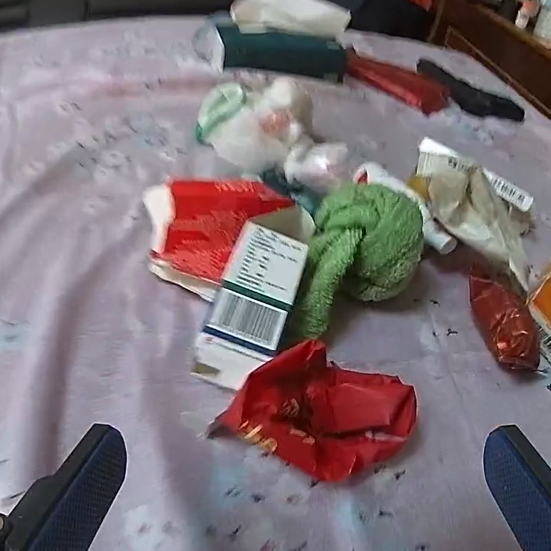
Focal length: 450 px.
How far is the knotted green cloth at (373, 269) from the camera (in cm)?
24.9
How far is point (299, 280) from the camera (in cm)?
22.8
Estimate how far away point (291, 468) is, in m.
0.201
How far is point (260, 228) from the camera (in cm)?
23.0
